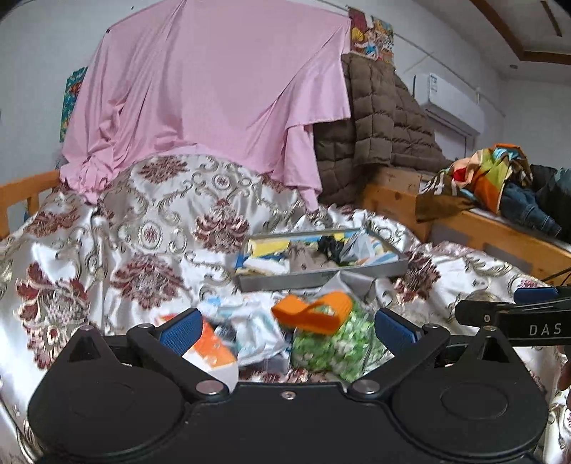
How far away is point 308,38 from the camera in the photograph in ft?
3.53

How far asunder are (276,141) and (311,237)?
1.890 ft

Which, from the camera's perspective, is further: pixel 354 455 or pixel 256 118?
pixel 256 118

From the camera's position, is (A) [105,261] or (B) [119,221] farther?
(B) [119,221]

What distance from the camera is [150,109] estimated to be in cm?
94.3

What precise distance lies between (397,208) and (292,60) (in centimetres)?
91.1

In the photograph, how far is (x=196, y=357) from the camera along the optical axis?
0.845 feet

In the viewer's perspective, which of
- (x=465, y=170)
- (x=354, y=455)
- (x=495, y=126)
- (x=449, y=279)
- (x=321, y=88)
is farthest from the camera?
(x=495, y=126)

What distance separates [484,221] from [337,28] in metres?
1.31

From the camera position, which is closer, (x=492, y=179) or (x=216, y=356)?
(x=216, y=356)

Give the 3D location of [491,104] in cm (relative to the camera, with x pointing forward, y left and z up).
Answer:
(184.5, -207.4, 145.4)

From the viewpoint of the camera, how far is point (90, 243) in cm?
38.1

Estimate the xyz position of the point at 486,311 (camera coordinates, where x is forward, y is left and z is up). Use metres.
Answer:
(0.142, -0.135, -0.045)

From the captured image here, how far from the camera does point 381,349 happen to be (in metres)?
0.35

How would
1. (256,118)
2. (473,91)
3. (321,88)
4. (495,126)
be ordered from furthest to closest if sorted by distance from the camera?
(495,126)
(473,91)
(256,118)
(321,88)

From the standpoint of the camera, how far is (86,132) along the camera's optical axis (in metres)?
0.84

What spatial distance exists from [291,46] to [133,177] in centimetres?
99.7

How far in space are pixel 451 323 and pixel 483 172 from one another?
1.318 feet

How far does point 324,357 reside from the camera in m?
0.33

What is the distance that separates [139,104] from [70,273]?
934 mm

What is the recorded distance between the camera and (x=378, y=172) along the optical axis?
90.0 centimetres

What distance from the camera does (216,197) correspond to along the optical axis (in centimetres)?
74.1

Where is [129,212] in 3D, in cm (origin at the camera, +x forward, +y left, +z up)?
(60.0, 41.2, 8.8)
